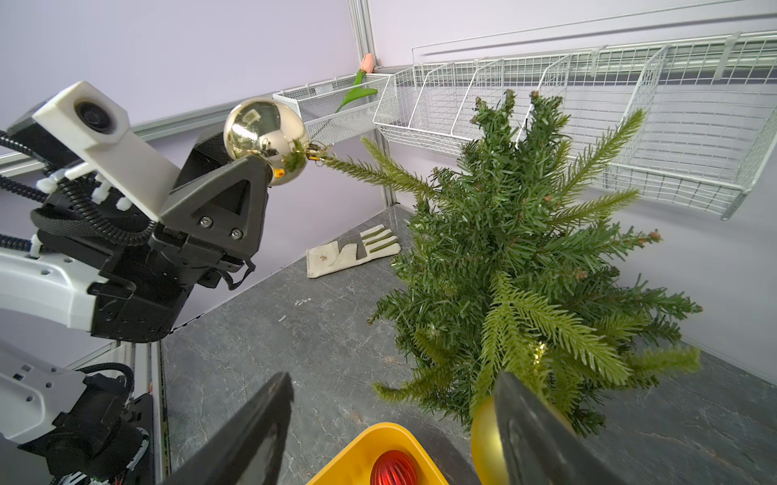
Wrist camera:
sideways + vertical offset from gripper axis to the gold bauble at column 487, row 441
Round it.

Aligning the claw with the gold bauble at column 487, row 441 in the gripper's own frame takes 5 centimetres right and 7 centimetres down.

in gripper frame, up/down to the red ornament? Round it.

On the wrist cam picture, the red ornament is away from where the fingers aim, vertically, by 29 centimetres down.

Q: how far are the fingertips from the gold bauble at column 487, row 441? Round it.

The distance from the fingertips to the gold bauble at column 487, row 441 is 9 centimetres.

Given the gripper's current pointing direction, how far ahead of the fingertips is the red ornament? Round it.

The along-axis distance from the fingertips to the red ornament works out to 11 centimetres.

